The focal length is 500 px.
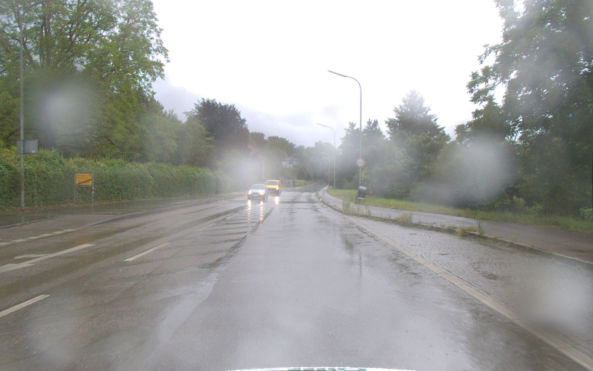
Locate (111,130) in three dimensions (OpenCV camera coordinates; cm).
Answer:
(-1399, -368, 3671)

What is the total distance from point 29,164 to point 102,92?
719 inches

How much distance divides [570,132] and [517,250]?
35.4ft

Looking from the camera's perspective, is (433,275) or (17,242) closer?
(433,275)

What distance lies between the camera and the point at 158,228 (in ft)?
51.3

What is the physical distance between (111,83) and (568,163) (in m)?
29.8

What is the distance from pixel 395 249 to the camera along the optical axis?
1146cm

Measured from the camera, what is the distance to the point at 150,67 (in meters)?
39.0

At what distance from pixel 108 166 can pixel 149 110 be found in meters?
18.2

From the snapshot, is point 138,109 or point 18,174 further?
point 138,109

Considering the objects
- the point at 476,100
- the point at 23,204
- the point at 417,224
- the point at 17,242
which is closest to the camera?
the point at 17,242

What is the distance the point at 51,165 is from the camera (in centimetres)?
2454

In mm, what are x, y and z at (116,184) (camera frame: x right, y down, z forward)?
(-11296, 113, 30412)

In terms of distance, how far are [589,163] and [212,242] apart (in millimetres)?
14752

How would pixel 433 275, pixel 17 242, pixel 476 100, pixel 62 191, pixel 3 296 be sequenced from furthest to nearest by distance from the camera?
pixel 62 191 > pixel 476 100 > pixel 17 242 > pixel 433 275 > pixel 3 296

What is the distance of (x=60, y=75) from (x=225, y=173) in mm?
23788

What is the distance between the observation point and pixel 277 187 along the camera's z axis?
63.1 meters

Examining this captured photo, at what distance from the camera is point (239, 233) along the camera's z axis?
14.3 metres

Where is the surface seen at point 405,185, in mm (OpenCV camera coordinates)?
(7769, 172, 37417)

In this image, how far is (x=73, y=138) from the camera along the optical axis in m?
45.9

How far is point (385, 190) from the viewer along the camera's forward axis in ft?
139

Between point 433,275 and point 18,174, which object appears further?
point 18,174

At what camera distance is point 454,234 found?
1576 centimetres
